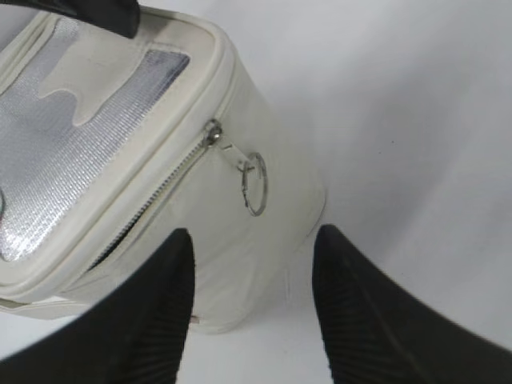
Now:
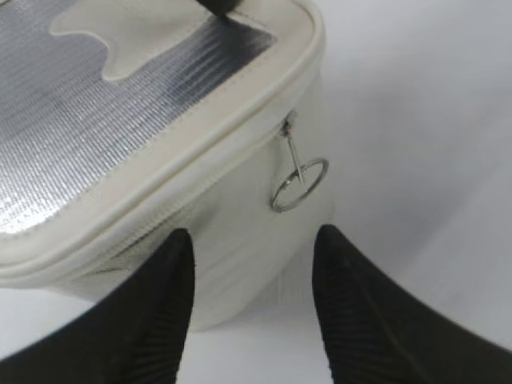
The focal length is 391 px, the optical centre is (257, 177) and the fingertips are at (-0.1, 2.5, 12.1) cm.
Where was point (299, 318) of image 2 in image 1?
[308, 314]
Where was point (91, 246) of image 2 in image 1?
[71, 256]
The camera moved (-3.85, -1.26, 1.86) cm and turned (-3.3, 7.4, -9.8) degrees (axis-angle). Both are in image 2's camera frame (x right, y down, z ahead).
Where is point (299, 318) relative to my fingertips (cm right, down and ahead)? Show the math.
Same point in image 1: (308, 314)
Lens distortion: small
Corrected for the turn = (308, 314) rotated by (3.3, -7.4, 9.8) degrees = (235, 291)
Disparity in x = 235 − 299 = -64 px
Pixels from centre = 235 − 257 = -22 px
Depth = (focal length × move right − pixels from centre × move ahead) / disparity = (391 × (-3.85) − (-22) × 1.86) / (-64) = (-1505.35 − (-40.92)) / (-64) = -1464.43 / (-64) = 22.9 cm
Right of the camera = (x − centre x) × depth / focal length = (299 − 257) × 22.9 / 391 = 2.5 cm
Down from the camera = (y − centre y) × depth / focal length = (318 − 177) × 22.9 / 391 = 8.3 cm
From the fingertips = (right, down, depth) − fingertips = (2.5, 8.3, 22.9) − (-0.1, 2.5, 12.1) = (2.6, 5.8, 10.8) cm
Would the fingertips close on that exact spot? no
